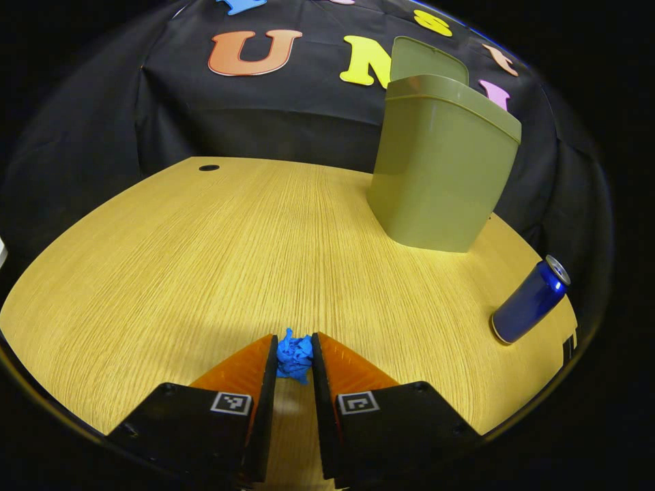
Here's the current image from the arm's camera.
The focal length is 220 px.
farther one between the crumpled paper at 293,355 and the olive garbage bin at 439,171: The olive garbage bin
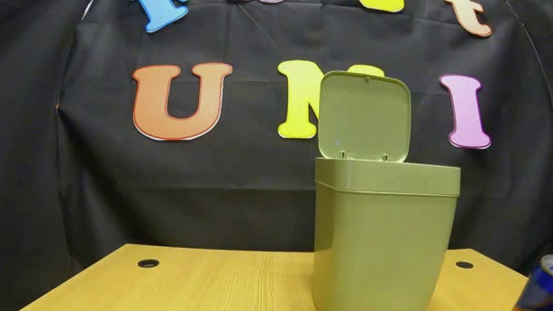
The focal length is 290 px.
farther one between point 131,306 and point 159,45: Point 159,45
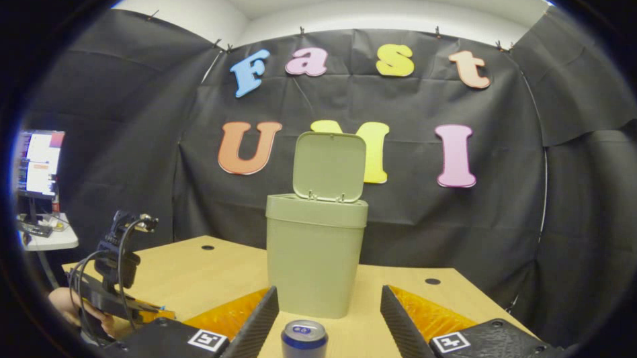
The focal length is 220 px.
farther one between the garbage bin at 316,257 and point 204,213: Point 204,213
